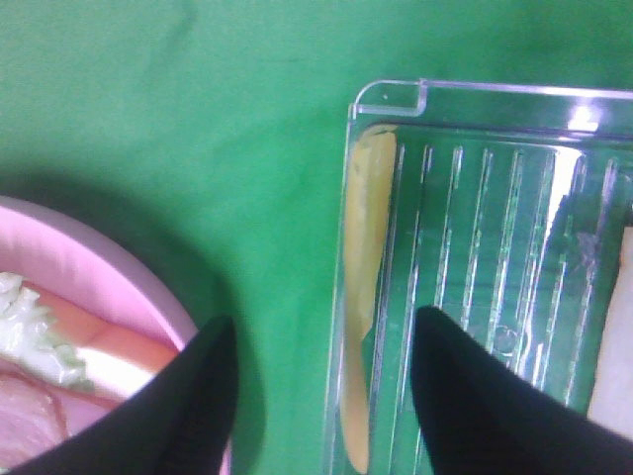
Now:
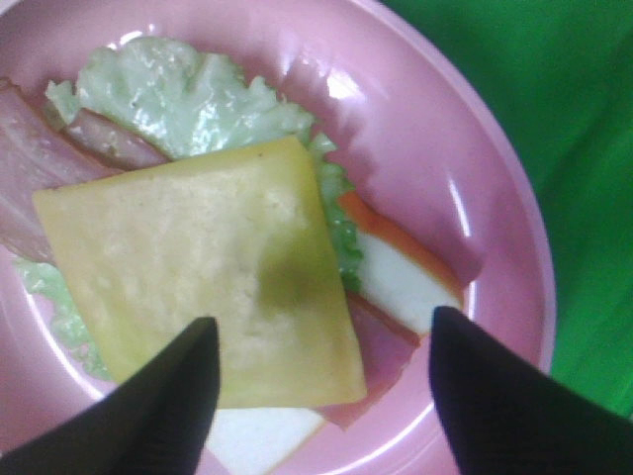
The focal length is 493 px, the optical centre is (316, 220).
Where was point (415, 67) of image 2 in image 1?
[71, 229]
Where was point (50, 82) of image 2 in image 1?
out of view
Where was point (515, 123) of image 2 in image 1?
[183, 235]
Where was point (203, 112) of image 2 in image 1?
out of view
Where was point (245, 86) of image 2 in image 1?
out of view
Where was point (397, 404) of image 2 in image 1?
hidden
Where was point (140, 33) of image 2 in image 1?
out of view
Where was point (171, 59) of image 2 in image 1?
out of view
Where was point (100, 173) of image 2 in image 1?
out of view
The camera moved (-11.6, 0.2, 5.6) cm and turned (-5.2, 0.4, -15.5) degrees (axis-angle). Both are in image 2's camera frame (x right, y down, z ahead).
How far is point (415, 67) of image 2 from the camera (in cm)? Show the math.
Match in image 1: (71, 229)
Lens distortion: small
Corrected for the turn = (71, 229) rotated by (5.2, -0.4, 15.5) degrees = (77, 118)
Parallax in x = 77 - 415 = -338 px
Pixels from centre = 77 - 316 = -239 px
Depth = (focal length * move right - pixels from centre * move ahead) / parallax = (493 * (-11.6) - (-239) * 5.6) / (-338) = (-5718.8 - (-1338.4)) / (-338) = -4380.4 / (-338) = 13.0 cm
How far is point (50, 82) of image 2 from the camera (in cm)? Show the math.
Match in image 1: out of view, so can't triangulate
Depth ~ 14.8 cm
